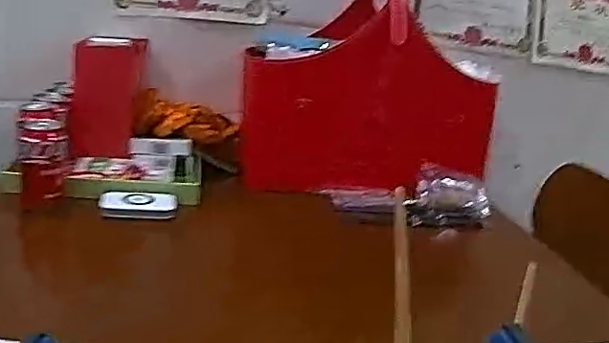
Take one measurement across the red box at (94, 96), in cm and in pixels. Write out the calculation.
Real span ≈ 10.2 cm
Edge pixels: (72, 94), (134, 100)
Span in pixels = √((134 − 72)² + (100 − 94)²) = 62 px
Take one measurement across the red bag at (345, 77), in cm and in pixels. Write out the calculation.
Real span ≈ 36.0 cm
Edge pixels: (243, 80), (467, 74)
Span in pixels = √((467 − 243)² + (80 − 74)²) = 224 px
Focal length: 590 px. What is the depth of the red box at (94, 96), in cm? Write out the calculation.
Depth = focal length × real span ÷ span in pixels = 590 × 10.2 ÷ 62 = 97.1 cm
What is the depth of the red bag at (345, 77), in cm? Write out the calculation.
Depth = focal length × real span ÷ span in pixels = 590 × 36.0 ÷ 224 = 94.8 cm
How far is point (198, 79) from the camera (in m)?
1.07
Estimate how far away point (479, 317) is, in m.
0.60
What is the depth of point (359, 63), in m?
0.88
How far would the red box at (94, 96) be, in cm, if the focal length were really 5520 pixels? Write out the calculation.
Depth = focal length × real span ÷ span in pixels = 5520 × 10.2 ÷ 62 = 908.1 cm
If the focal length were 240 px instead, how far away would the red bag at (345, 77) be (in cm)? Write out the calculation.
Depth = focal length × real span ÷ span in pixels = 240 × 36.0 ÷ 224 = 38.6 cm
